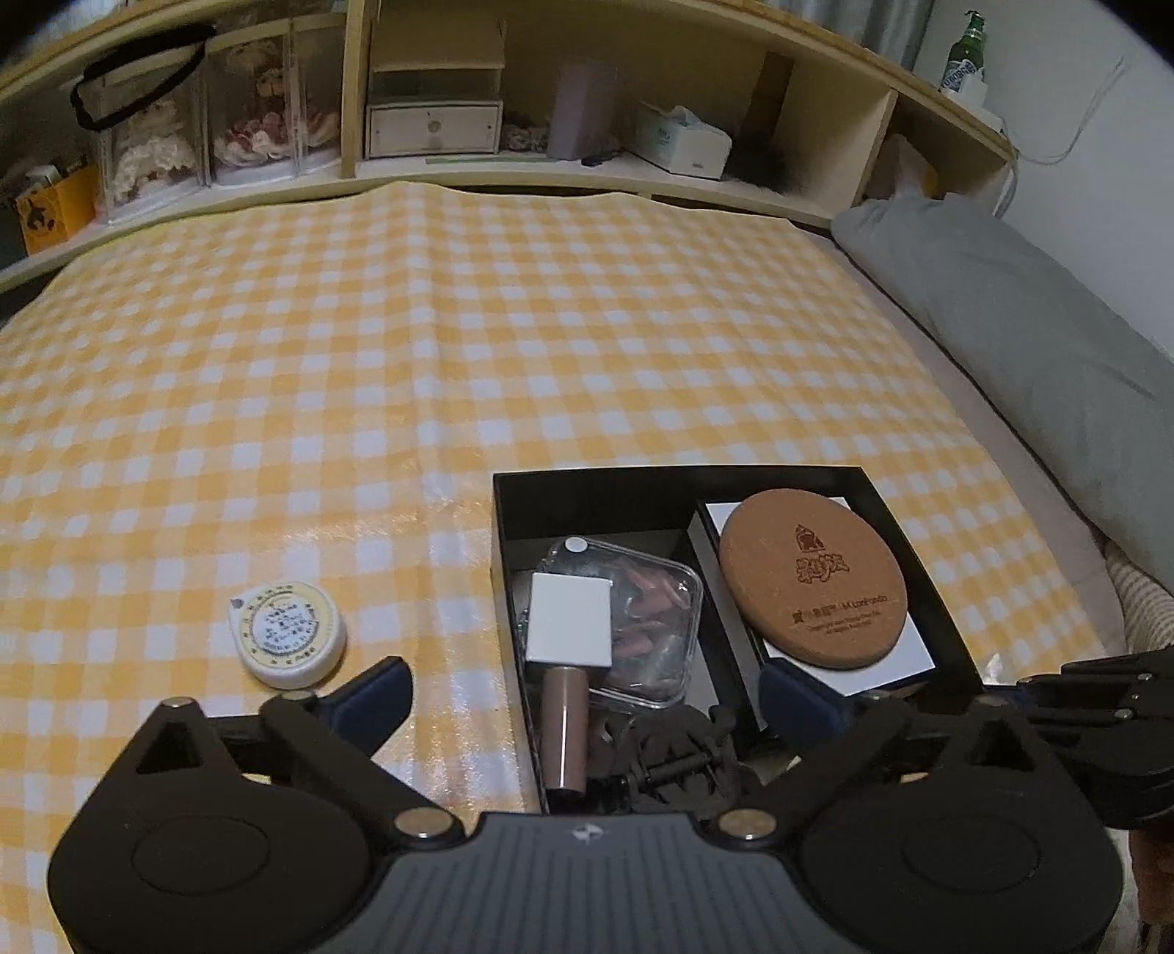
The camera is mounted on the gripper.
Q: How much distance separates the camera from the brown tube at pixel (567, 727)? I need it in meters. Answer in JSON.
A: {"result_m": 0.179}
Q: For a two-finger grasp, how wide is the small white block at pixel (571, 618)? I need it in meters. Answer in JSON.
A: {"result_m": 0.031}
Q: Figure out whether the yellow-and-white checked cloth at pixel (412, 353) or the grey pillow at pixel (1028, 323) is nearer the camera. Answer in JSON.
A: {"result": "yellow-and-white checked cloth"}
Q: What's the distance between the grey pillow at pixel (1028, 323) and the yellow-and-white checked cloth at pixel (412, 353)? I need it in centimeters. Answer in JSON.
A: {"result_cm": 66.2}
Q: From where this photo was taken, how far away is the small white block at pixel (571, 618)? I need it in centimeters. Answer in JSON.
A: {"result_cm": 20.3}
